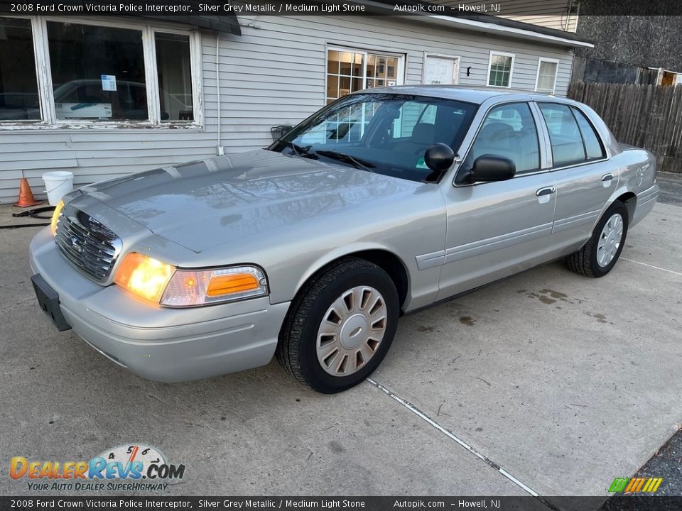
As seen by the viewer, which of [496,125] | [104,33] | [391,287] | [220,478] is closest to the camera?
[220,478]

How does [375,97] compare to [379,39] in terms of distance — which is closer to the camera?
[375,97]

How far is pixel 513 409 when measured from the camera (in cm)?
281

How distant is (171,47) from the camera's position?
24.6 ft

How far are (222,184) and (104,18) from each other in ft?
17.4

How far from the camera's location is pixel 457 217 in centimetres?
310

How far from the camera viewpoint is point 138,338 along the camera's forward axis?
216cm

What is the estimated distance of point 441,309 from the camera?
406cm

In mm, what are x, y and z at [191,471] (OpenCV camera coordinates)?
(-667, 964, 2277)

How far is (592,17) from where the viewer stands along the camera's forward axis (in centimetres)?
1755

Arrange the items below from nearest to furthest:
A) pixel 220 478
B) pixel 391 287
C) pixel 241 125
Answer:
1. pixel 220 478
2. pixel 391 287
3. pixel 241 125

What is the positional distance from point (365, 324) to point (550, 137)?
7.28 ft

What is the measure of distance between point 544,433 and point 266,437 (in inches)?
55.8

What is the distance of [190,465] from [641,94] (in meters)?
13.9

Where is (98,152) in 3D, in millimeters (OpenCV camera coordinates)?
(-3409, -1453, 7180)

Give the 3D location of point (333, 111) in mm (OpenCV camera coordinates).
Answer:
(-59, -1147, 4074)

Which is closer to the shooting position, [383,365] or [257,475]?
[257,475]

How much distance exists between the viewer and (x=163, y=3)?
6824 millimetres

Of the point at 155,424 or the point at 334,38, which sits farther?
the point at 334,38

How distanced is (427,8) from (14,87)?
708cm

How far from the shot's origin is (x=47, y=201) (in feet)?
22.9

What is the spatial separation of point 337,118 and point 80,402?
2.62m

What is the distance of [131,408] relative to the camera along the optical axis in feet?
8.77
